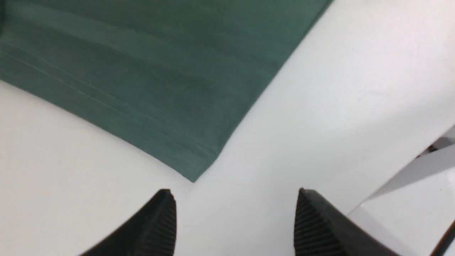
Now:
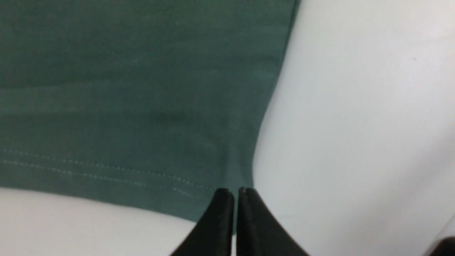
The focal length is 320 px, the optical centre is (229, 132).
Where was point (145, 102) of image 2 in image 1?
[180, 64]
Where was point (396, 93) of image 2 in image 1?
[346, 117]
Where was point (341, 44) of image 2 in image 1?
[327, 74]
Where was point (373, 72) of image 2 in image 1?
[338, 98]
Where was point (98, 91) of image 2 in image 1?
[149, 43]
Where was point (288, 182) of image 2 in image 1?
[255, 156]
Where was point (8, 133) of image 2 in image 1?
[55, 47]
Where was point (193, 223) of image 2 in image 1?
[171, 167]
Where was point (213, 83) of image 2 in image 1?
[234, 68]
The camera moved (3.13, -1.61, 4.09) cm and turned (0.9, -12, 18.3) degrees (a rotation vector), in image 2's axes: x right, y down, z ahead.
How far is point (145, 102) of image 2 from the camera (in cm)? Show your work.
Match in image 1: (180, 64)
Lens distortion: small
With the camera's turn undone = (180, 64) rotated by (-0.9, 12, -18.3) degrees = (229, 78)
Parallax in x = 229 - 145 = 84 px
Pixels from centre = 229 - 229 = 0 px
Depth = (focal length * move right - pixels from centre * move ahead) / parallax = (320 * 3.13 - 0 * 4.09) / 84 = (1001.6 - 0) / 84 = 1001.6 / 84 = 11.9 cm
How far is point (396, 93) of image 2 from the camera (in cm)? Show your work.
Match in image 1: (346, 117)
Lens distortion: small
With the camera's turn undone = (346, 117) rotated by (-0.9, 12, -18.3) degrees = (417, 70)
Parallax in y = 70 - 93 = -23 px
Pixels from centre = 70 - 132 = -62 px
Depth = (focal length * move down - pixels from centre * move ahead) / parallax = (320 * (-1.61) - (-62) * 4.09) / (-23) = (-515.2 - (-253.58)) / (-23) = -261.62 / (-23) = 11.4 cm
